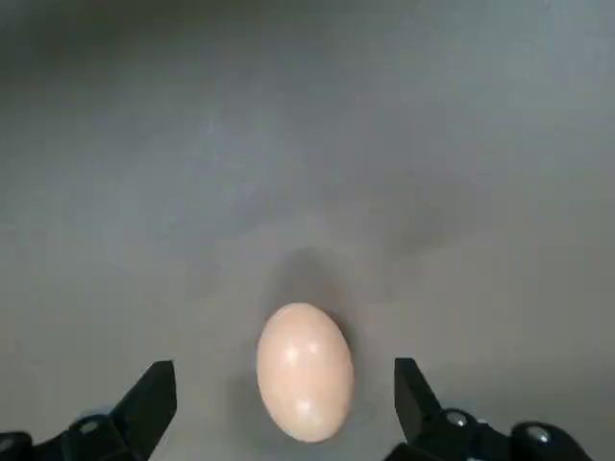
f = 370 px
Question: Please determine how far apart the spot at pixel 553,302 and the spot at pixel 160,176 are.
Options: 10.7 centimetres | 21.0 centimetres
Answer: 21.0 centimetres

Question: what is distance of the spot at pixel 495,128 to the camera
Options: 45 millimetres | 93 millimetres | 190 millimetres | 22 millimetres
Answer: 190 millimetres

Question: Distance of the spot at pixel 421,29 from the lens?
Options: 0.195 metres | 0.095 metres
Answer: 0.195 metres

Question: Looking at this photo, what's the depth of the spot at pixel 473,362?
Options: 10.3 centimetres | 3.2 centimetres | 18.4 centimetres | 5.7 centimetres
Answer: 18.4 centimetres

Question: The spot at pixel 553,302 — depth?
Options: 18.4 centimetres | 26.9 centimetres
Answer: 18.4 centimetres

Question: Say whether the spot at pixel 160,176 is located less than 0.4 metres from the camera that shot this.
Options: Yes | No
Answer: Yes

